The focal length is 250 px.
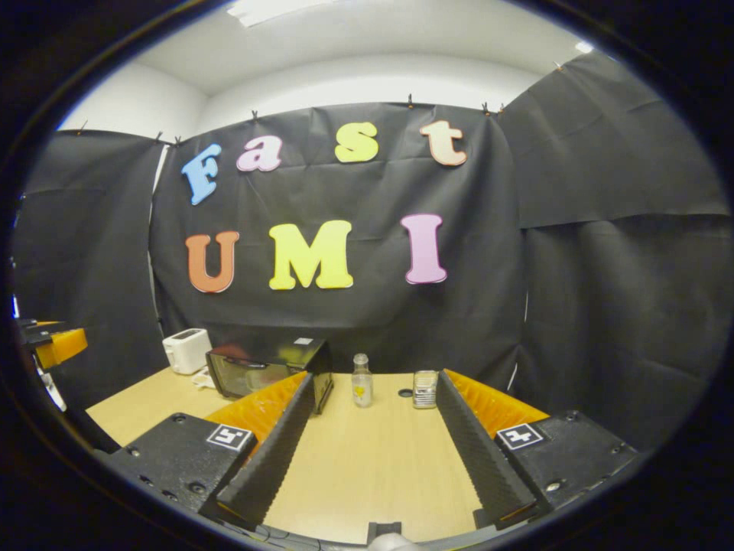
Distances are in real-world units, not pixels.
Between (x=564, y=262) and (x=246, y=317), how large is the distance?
1253 millimetres

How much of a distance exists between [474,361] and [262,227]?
1.112 m

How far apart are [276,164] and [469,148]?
2.986ft

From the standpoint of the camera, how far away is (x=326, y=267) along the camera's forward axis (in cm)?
99.0

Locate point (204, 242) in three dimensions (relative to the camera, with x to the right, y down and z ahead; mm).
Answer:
(-754, -176, 950)

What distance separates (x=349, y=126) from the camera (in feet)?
3.323

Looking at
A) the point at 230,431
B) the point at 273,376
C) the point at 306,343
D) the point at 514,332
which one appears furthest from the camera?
the point at 514,332

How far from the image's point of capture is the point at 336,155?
1.014 metres

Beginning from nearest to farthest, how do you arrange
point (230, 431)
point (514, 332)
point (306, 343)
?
point (230, 431)
point (306, 343)
point (514, 332)

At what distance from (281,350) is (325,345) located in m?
0.145

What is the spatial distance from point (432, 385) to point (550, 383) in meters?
0.496

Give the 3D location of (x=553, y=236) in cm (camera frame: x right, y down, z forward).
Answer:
(67.4, -16.5, 69.2)

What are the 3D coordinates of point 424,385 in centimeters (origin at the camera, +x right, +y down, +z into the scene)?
(16.6, 35.7, 62.7)

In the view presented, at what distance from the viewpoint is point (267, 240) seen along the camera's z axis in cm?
98.5

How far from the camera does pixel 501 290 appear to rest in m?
0.900

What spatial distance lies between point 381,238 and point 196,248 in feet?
2.806

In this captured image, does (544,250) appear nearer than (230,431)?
No

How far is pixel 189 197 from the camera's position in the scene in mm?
959

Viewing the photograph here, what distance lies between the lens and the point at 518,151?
824mm

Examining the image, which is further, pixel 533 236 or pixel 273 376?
pixel 533 236

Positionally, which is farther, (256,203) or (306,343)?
(256,203)

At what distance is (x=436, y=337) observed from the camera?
928 millimetres

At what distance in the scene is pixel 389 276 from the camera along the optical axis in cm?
95.5
